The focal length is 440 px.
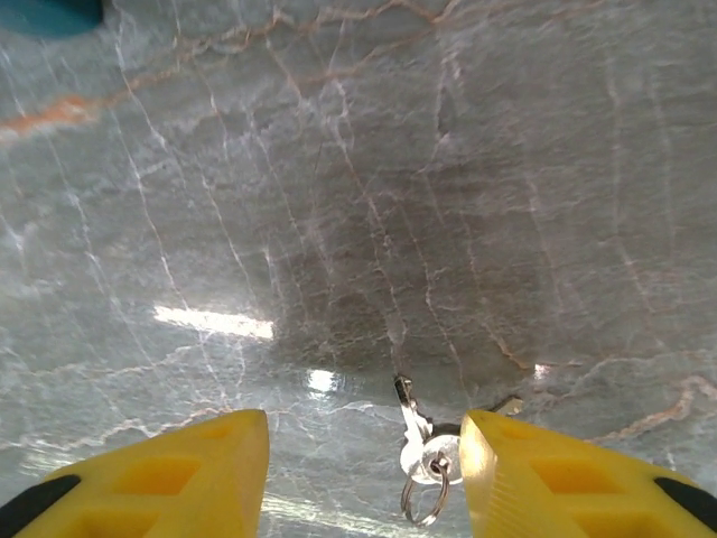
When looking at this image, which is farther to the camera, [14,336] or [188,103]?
[14,336]

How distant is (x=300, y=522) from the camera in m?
0.124

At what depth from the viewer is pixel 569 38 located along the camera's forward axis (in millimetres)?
85

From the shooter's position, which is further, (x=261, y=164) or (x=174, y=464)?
(x=261, y=164)

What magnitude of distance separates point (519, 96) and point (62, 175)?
0.108m

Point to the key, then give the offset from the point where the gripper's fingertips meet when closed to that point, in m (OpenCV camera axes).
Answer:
(416, 432), offset (0.013, 0.007, 0.018)

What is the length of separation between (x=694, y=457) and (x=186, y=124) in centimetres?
14.2

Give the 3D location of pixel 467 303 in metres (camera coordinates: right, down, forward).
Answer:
(0.024, 0.009, 0.101)

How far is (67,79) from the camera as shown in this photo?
101 millimetres

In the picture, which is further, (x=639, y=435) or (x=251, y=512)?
(x=639, y=435)

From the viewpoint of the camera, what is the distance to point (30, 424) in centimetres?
12.8

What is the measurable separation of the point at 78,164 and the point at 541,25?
0.109 meters

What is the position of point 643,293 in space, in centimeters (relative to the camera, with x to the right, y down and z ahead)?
(6.2, 0.6, 9.6)

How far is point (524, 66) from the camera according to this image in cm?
8.8

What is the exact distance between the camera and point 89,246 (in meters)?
0.111

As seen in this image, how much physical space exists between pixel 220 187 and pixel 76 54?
0.044m

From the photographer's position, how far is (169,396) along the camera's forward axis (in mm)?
119

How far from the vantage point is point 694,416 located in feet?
0.331
